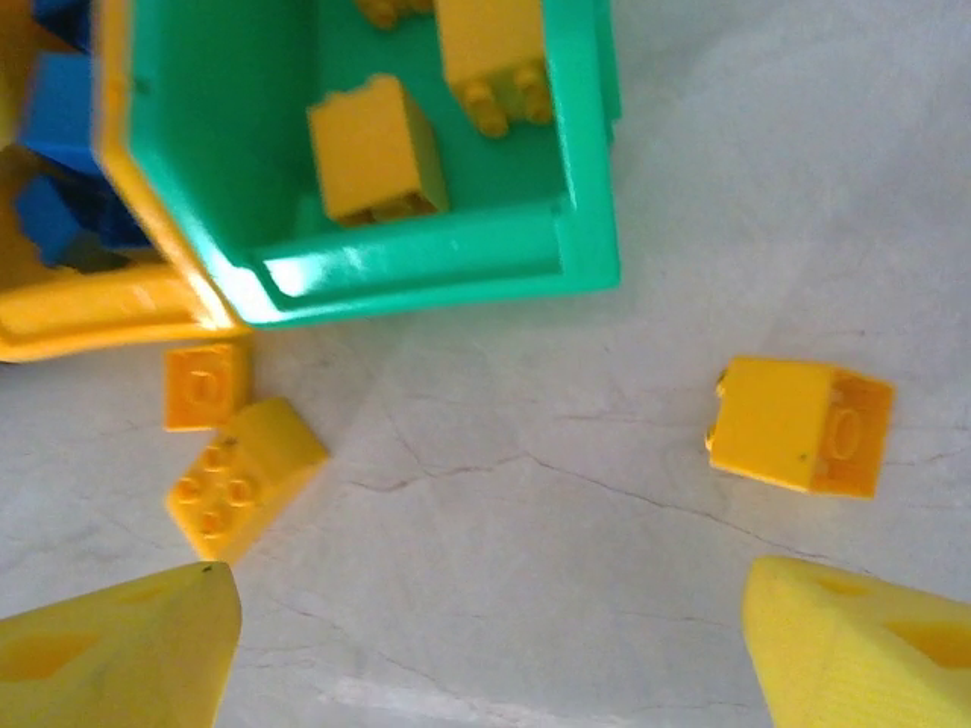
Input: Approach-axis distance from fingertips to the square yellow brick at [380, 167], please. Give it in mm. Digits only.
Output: 121
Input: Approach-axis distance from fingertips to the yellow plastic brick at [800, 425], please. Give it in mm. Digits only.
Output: 57
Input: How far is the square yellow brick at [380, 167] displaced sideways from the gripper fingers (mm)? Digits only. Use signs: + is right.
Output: -32
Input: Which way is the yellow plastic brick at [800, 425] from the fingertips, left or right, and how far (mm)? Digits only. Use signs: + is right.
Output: 77
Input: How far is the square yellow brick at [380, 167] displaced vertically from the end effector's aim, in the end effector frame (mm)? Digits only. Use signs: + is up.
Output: 47
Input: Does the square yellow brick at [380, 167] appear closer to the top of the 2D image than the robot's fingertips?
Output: yes
